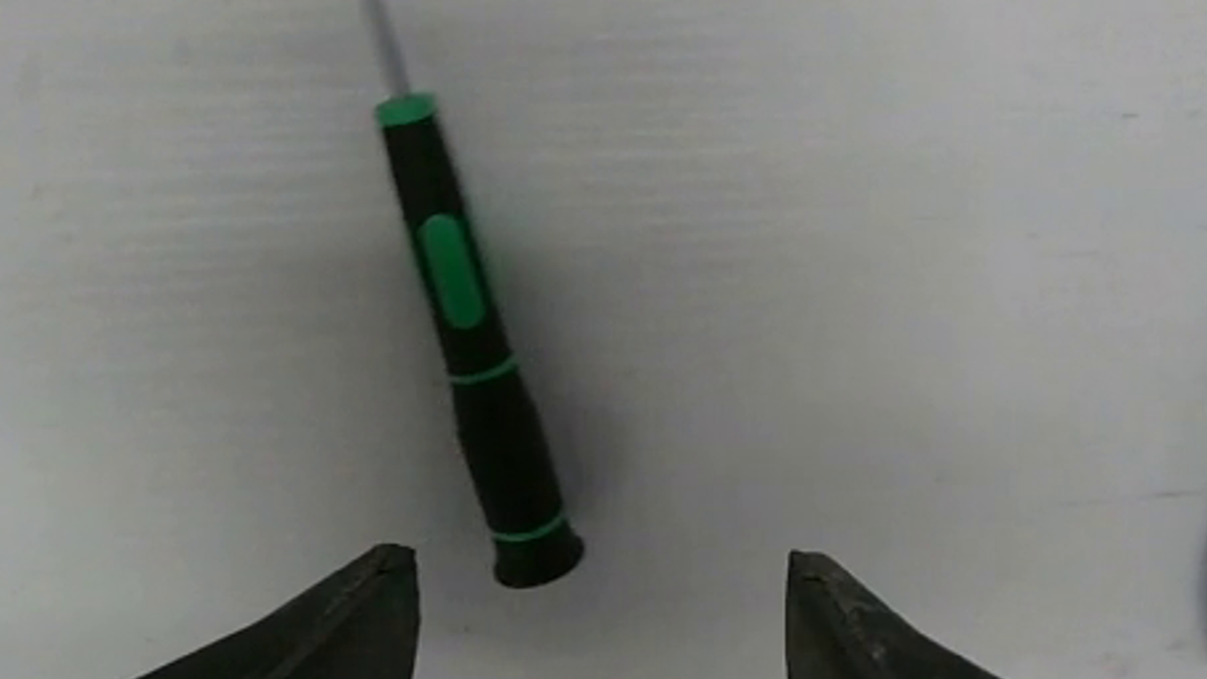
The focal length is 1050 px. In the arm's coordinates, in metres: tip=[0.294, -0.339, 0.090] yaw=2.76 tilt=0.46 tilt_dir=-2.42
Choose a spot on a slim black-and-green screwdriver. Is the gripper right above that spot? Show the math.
Slim black-and-green screwdriver: pixel (500, 428)
Going straight down, the gripper lands at: (536, 379)
Gap right in the picture ≈ -0.009 m
Gap up in the picture ≈ -0.005 m
Picture right, in the arm's axes = (cos(yaw), sin(yaw)) = (cos(2.76), sin(2.76)) = (-0.928, 0.372)
Picture up, in the arm's axes = (-sin(yaw), cos(yaw)) = (-0.372, -0.928)
Move = gap right * picture right + gap up * picture up = -0.009 * (-0.928, 0.372) + (-0.005) * (-0.372, -0.928) = (0.010, 0.001) m
Goal = tip + move = (0.294, -0.339) + (0.010, 0.001) = (0.304, -0.338) m
Length of the move = sqrt(0.010^2 + 0.001^2) = 0.010 m
Lined up (within 0.02 m)? 0.010 < 0.02, so yes
